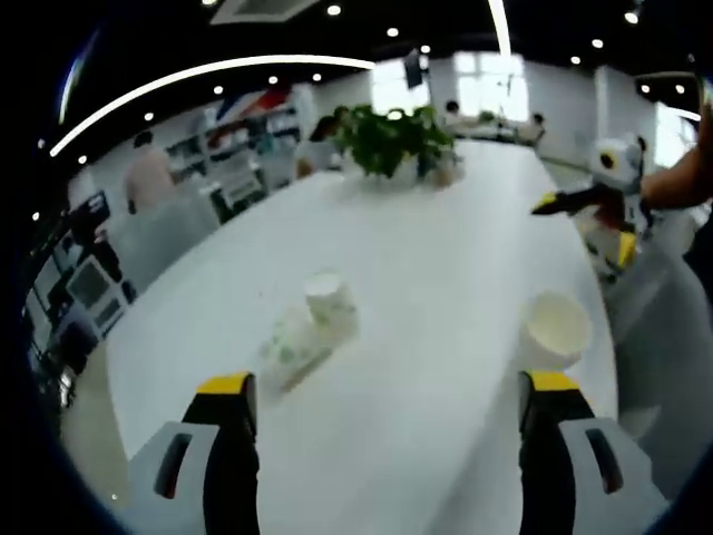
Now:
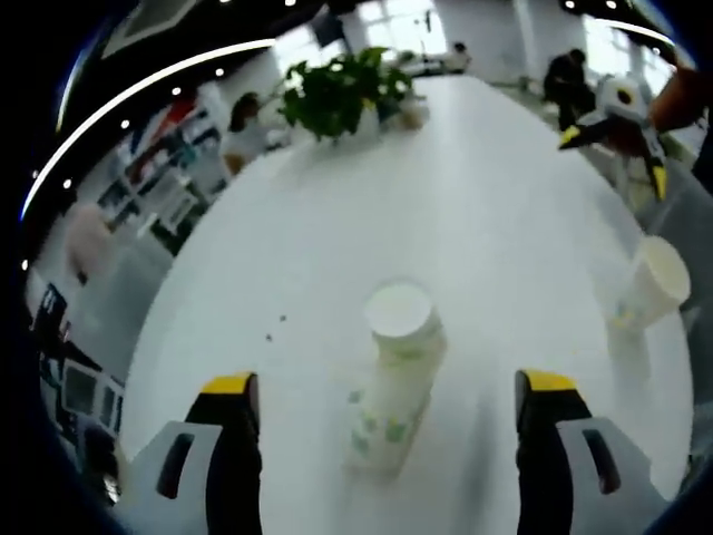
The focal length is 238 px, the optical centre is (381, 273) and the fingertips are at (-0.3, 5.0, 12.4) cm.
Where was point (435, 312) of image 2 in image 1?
[345, 291]
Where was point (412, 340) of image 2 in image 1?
[323, 302]
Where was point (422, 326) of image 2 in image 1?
[331, 294]
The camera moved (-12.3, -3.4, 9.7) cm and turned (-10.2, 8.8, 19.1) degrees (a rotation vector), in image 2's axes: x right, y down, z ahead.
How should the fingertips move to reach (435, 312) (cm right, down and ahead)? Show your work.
Match in image 1: (345, 291)
Lens distortion: small
With the camera's turn undone = (345, 291) rotated by (10.2, -8.8, -19.1) degrees = (308, 266)
Parallax in x = 308 − 435 = -127 px
Pixels from centre = 308 − 381 = -73 px
Depth = (focal length × move right − pixels from centre × move ahead) / parallax = (238 × (-12.3) − (-73) × 9.7) / (-127) = (-2927.4 − (-708.1)) / (-127) = -2219.3 / (-127) = 17.5 cm
Right of the camera = (x − centre x) × depth / focal length = (435 − 381) × 17.5 / 238 = 4.0 cm
Down from the camera = (y − centre y) × depth / focal length = (312 − 273) × 17.5 / 238 = 2.9 cm
Offset = (right, down, depth) − fingertips = (4.0, 2.9, 17.5) − (-0.3, 5.0, 12.4) = (4.3, -2.1, 5.1) cm
Is that point where the fingertips would close? no
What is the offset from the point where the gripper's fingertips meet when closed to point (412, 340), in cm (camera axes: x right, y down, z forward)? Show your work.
Match in image 1: (323, 302)
Lens distortion: small
With the camera's turn undone = (323, 302) rotated by (10.2, -8.8, -19.1) degrees = (290, 285)
Parallax in x = 290 − 412 = -122 px
Pixels from centre = 290 − 381 = -91 px
Depth = (focal length × move right − pixels from centre × move ahead) / parallax = (238 × (-12.3) − (-91) × 9.7) / (-122) = (-2927.4 − (-882.7)) / (-122) = -2044.7 / (-122) = 16.8 cm
Right of the camera ≈ 2.3 cm
Down from the camera ≈ 4.9 cm
Offset = (right, down, depth) − fingertips = (2.3, 4.9, 16.8) − (-0.3, 5.0, 12.4) = (2.6, -0.1, 4.4) cm
Is that point where the fingertips would close? no
